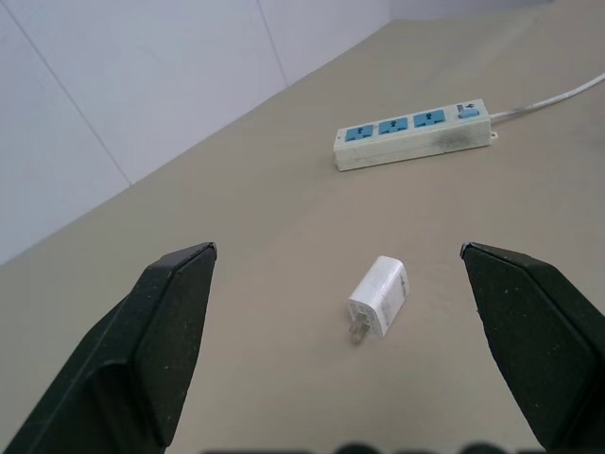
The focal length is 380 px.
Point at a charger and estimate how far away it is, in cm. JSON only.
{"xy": [378, 298], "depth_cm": 24.3}
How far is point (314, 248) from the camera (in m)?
0.360
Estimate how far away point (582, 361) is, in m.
0.060
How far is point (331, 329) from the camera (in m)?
0.278
